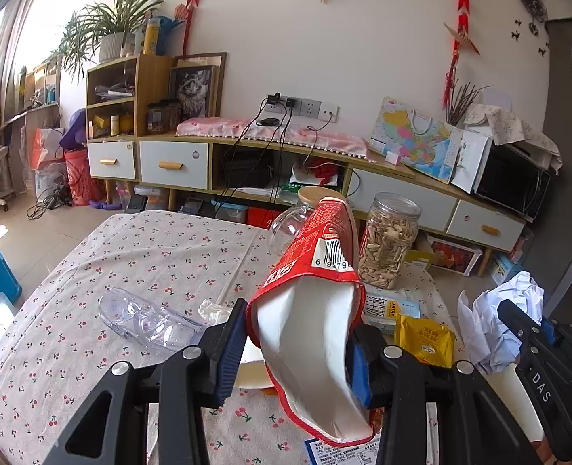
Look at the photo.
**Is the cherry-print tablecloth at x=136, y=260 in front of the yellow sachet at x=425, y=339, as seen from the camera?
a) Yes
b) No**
b)

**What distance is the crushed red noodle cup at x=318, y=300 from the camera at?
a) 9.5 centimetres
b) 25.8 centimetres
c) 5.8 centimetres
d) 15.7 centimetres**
a)

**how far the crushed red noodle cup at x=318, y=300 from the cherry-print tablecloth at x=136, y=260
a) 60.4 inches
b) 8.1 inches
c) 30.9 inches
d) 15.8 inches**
d)

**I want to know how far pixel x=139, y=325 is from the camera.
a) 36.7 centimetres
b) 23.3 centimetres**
b)

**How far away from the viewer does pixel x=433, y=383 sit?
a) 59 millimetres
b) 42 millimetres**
a)

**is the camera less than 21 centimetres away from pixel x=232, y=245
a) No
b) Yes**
a)

